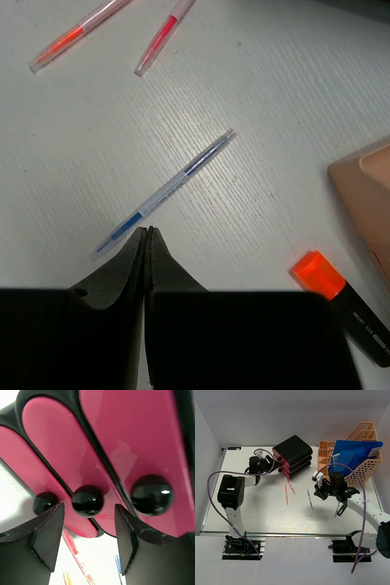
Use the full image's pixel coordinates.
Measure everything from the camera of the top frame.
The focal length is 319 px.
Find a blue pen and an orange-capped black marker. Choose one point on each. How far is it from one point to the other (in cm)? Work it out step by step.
Blue pen: at (169, 188), depth ≈ 25.4 cm
Orange-capped black marker: at (348, 309), depth ≈ 24.2 cm
Difference in the image plane ≈ 16.6 cm
Depth difference = 25.4 - 24.2 = 1.2 cm
Total distance = √(difference in the image plane² + depth difference²) = √(16.6² + 1.2²) = 16.6 cm
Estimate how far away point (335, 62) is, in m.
0.263
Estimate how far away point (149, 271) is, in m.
0.094
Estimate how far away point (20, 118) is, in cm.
26.1
